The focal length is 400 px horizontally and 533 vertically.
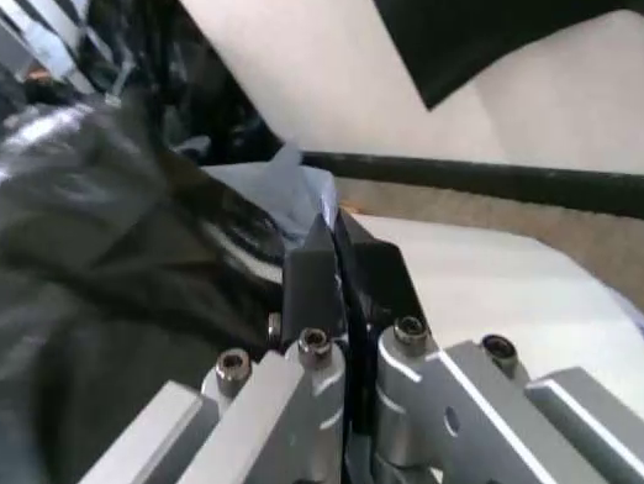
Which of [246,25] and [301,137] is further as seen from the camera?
[301,137]

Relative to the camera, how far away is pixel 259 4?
0.583 m

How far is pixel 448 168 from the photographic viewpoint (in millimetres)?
610

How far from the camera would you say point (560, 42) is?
0.388 meters

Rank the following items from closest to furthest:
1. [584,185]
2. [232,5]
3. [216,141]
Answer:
[584,185] → [232,5] → [216,141]

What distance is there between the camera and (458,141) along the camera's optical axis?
56.7cm

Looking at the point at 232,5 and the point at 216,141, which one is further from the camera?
the point at 216,141

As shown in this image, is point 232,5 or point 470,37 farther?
point 232,5

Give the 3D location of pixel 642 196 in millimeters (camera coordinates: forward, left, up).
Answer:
(455, -345, 37)

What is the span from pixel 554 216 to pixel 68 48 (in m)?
1.077

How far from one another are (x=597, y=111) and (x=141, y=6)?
740 mm

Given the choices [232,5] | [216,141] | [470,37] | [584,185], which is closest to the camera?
[470,37]

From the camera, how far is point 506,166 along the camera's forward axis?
547mm

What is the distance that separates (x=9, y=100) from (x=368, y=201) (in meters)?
0.811

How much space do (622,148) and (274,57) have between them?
18.87 inches

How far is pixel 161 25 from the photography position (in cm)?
74.4

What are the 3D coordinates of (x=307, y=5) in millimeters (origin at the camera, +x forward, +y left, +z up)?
(533, 20, 239)

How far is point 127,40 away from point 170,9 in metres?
0.097

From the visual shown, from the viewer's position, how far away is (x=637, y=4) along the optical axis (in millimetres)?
316

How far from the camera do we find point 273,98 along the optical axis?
2.492 ft

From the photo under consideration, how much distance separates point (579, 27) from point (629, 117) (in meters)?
0.094

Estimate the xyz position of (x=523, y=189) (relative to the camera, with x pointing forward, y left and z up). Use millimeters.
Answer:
(549, -266, 52)

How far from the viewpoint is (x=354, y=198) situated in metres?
0.774
